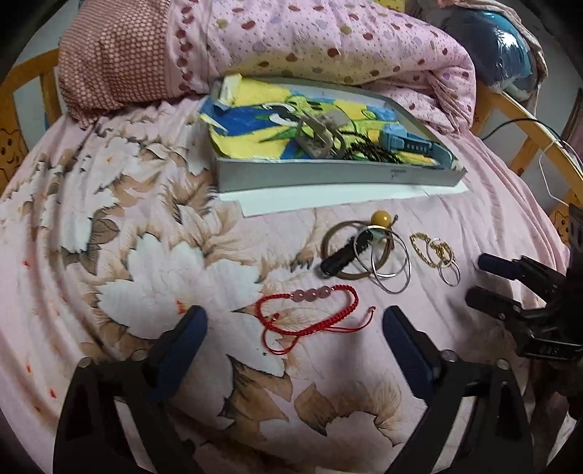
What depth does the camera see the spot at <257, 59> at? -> 25.1 cm
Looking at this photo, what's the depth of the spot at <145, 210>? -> 14.7 cm
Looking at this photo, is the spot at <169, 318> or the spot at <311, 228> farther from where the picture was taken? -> the spot at <311, 228>
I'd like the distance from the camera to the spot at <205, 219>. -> 16.4 cm
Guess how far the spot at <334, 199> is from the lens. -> 20.3 cm
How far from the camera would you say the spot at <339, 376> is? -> 11.3 cm
